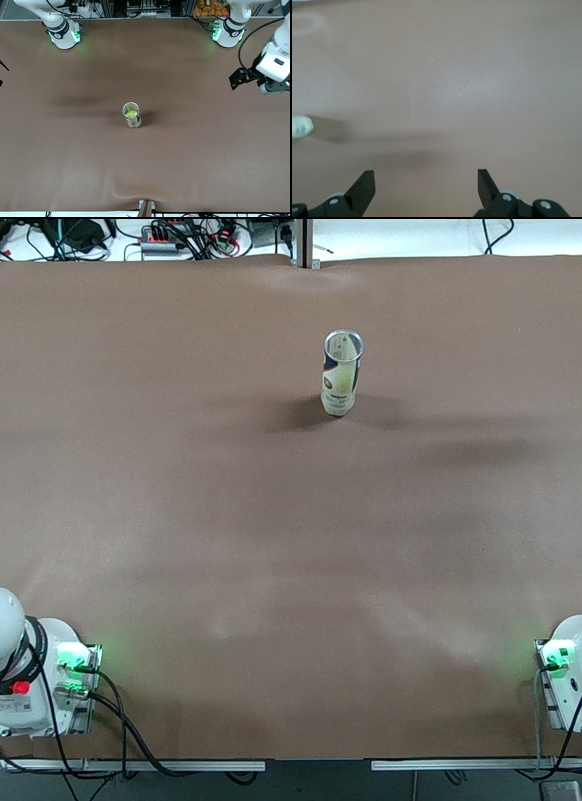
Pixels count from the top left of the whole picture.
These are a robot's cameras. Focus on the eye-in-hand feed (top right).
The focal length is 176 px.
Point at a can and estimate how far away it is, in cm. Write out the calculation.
Position in the image: (301, 127)
Opposite edges: (303, 116), (303, 137)
Apparent span = 137 - 116 = 21 px
Actual span: about 7.2 cm
Depth = focal length * actual span / apparent span = 176 * 7.2 / 21 = 60.3 cm
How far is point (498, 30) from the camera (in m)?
0.582
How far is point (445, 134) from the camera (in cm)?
58.9
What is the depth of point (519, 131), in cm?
57.9
